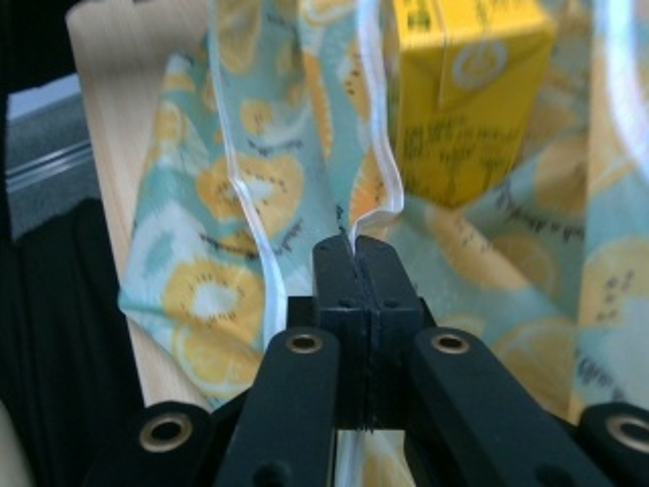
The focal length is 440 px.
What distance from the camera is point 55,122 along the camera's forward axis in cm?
126.7

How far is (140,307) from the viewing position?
0.20 meters

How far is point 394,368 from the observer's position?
8.0cm

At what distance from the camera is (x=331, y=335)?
0.241 feet

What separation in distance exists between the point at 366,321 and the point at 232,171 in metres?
0.16

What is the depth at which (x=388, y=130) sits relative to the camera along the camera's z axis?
0.483ft

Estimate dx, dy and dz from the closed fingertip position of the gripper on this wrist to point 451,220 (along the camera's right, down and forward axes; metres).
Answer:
(0.041, -0.015, 0.053)

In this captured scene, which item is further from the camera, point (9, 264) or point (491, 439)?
point (9, 264)

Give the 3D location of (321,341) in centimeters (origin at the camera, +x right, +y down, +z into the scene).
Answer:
(-0.1, 1.6, 7.2)

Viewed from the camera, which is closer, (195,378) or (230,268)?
(195,378)

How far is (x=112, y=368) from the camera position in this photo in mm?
264

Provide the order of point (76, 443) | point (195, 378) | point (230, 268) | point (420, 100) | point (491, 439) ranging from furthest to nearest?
point (76, 443) → point (230, 268) → point (195, 378) → point (420, 100) → point (491, 439)

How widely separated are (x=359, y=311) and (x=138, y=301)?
0.15 meters

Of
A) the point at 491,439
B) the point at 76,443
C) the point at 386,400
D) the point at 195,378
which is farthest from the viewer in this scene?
the point at 76,443

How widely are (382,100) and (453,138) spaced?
0.03 meters

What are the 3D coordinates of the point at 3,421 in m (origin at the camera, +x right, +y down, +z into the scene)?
(-0.167, 0.092, 0.223)

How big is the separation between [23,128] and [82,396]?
1334 millimetres

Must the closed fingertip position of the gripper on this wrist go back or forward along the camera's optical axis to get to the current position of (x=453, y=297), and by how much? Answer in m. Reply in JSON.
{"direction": "forward", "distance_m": 0.048}

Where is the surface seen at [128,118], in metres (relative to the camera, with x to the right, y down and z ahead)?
(-0.130, -0.083, 0.289)

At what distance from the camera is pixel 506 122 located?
142mm

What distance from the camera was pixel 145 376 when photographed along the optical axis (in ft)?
0.61

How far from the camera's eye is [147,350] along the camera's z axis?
0.19m

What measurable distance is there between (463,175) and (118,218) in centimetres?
18.2

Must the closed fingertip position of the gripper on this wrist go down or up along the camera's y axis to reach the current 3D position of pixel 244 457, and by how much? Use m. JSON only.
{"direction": "down", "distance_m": 0.017}

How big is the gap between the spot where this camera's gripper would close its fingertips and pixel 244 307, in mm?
86

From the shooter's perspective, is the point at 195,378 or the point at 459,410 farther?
the point at 195,378

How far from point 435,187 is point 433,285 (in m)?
0.04
